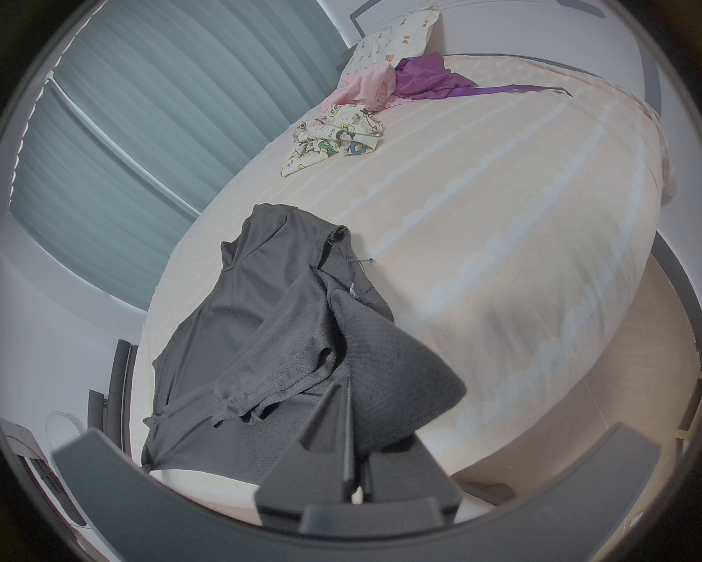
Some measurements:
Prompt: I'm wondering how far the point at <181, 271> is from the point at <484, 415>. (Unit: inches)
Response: ~35.0 inches.

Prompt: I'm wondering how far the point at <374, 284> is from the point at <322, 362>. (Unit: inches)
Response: ~2.9 inches.

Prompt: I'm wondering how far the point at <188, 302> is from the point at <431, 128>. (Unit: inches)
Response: ~24.4 inches.

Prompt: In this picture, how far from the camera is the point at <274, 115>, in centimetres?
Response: ~108.3 centimetres.

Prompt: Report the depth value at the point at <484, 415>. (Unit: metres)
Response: ~0.079 metres.

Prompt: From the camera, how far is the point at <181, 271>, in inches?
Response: ~22.9 inches.

